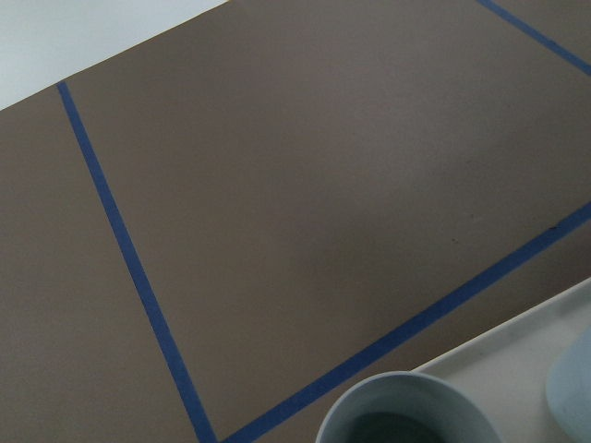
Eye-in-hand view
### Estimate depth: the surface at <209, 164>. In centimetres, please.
About 36.5 centimetres

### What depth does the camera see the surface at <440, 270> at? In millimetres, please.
About 292 millimetres

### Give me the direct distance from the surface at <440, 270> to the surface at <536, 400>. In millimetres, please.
About 93 millimetres

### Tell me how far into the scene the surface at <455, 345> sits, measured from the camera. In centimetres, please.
About 26.7 centimetres

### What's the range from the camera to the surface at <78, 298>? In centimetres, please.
About 31.9 centimetres

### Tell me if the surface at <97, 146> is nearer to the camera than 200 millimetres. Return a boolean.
False

